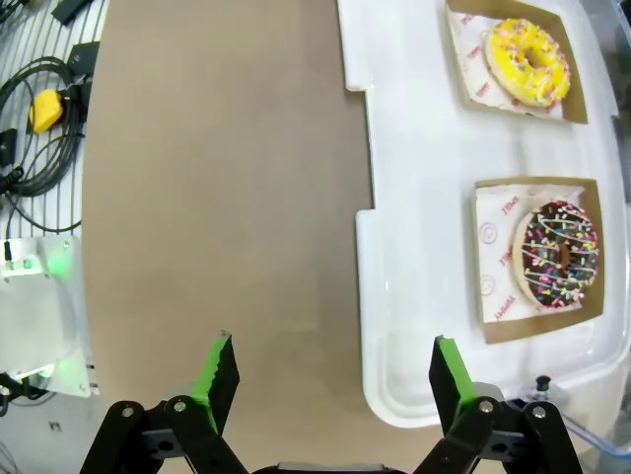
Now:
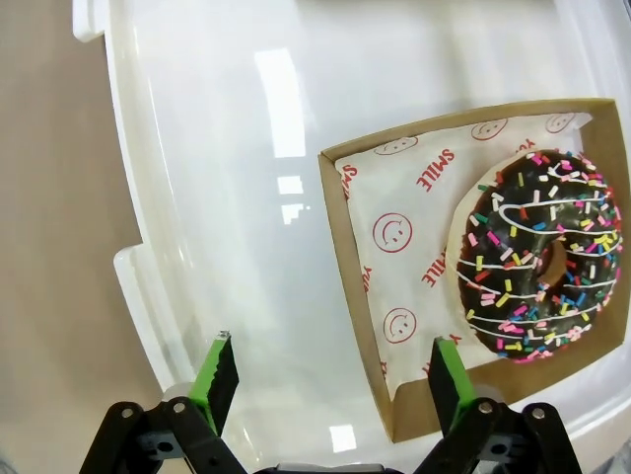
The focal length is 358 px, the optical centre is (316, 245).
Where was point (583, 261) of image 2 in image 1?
[577, 256]
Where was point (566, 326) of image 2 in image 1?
[570, 286]
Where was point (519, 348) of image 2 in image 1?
[548, 293]
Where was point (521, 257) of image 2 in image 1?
[550, 242]
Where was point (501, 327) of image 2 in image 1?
[541, 278]
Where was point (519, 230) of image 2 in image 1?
[549, 231]
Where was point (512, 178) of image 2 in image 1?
[546, 209]
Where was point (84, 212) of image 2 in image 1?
[316, 188]
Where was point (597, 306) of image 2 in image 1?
[586, 281]
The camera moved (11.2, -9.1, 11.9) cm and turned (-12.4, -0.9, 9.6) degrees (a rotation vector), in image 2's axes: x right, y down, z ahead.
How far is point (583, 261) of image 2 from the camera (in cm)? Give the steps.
Same point in image 1: (577, 256)
Lens distortion: too large to triangulate
Depth ≈ 12.4 cm
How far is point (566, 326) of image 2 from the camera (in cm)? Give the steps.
Same point in image 1: (570, 286)
Lens distortion: too large to triangulate
Depth ≈ 12.8 cm
